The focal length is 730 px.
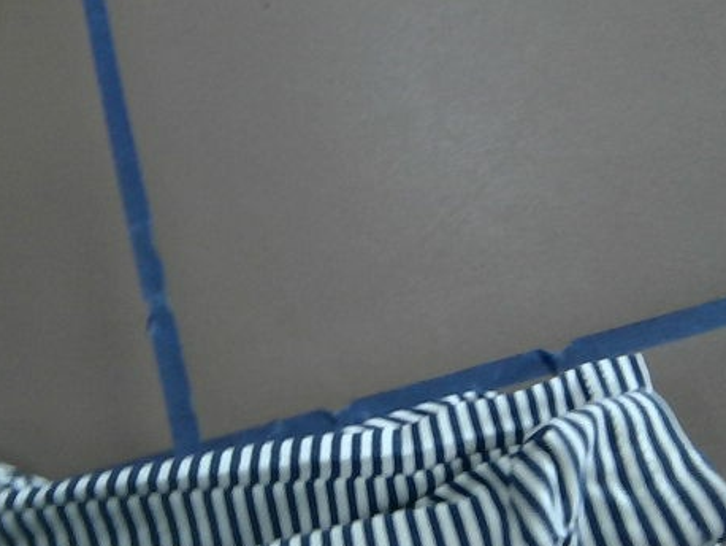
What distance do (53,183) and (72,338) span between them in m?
0.07

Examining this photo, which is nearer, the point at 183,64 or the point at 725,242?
the point at 725,242

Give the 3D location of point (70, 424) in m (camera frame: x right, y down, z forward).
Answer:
(-0.102, 0.053, 0.251)

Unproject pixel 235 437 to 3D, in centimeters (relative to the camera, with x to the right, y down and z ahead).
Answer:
(-4.4, 5.6, 24.7)

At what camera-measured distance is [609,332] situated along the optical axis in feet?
0.85

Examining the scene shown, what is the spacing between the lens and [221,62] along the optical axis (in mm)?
314

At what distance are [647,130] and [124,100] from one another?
21.2 cm

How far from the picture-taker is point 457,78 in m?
0.31

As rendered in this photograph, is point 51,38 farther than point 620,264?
Yes

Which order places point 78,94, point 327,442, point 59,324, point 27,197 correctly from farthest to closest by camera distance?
1. point 78,94
2. point 27,197
3. point 59,324
4. point 327,442

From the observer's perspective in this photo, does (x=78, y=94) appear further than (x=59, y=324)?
Yes

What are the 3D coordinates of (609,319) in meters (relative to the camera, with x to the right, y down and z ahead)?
(0.087, 0.017, 0.261)

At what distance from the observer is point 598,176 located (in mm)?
285

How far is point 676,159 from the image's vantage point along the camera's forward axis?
0.940ft

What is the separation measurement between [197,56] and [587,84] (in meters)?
0.16

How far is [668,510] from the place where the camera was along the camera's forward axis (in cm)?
21.2

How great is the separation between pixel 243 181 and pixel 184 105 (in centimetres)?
4.6

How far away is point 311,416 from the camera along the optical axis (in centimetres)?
25.0

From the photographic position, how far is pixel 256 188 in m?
0.29

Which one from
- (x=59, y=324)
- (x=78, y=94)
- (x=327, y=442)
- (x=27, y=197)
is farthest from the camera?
(x=78, y=94)

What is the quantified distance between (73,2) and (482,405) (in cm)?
25.4

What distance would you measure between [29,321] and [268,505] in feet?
0.39

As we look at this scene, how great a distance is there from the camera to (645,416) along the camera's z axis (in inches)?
8.99
